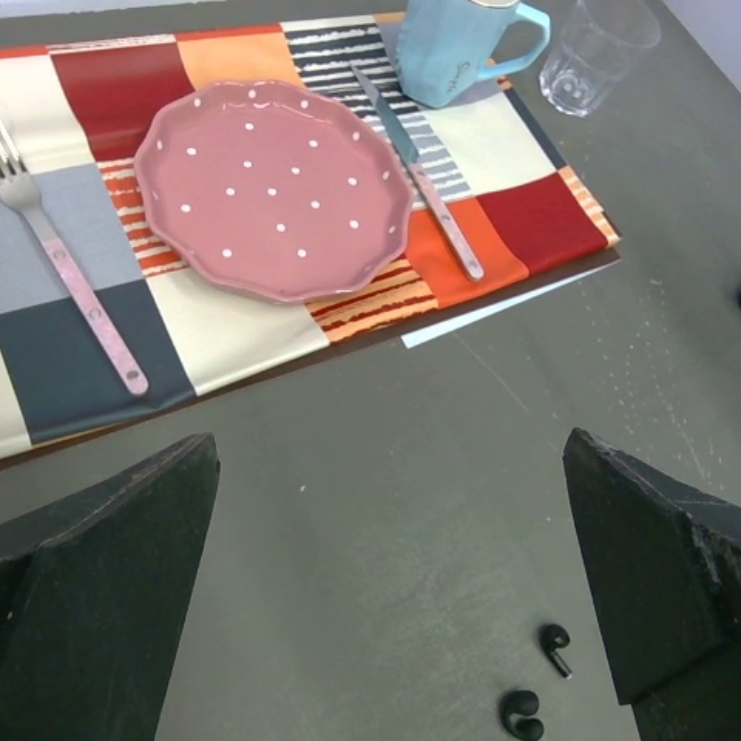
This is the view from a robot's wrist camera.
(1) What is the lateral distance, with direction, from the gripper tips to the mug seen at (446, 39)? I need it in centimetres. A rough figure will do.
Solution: right by 4
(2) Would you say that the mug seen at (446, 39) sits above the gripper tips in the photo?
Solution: yes
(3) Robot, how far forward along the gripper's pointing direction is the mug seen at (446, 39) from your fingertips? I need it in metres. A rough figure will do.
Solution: 0.42
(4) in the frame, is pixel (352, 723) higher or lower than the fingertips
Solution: lower
